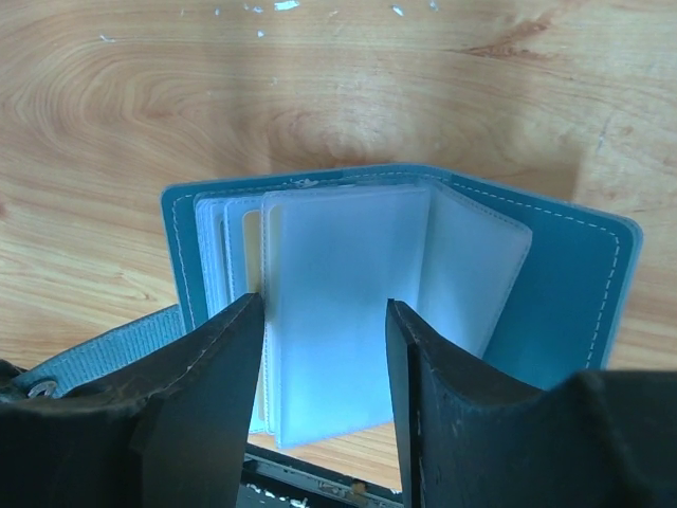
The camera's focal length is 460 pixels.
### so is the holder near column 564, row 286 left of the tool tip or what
no

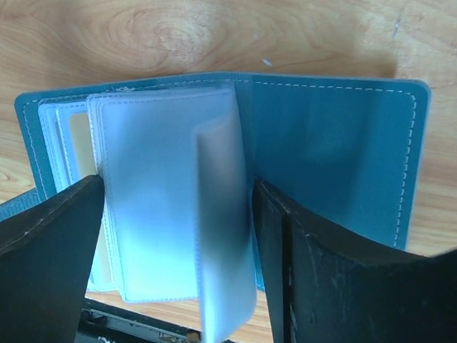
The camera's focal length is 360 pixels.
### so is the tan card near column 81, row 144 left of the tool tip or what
yes

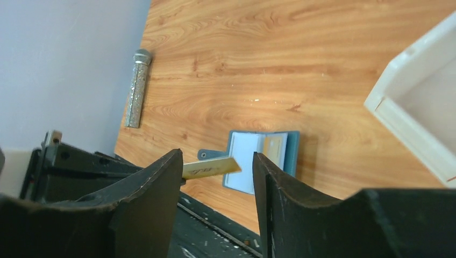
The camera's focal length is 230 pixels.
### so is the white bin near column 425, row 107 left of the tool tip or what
no

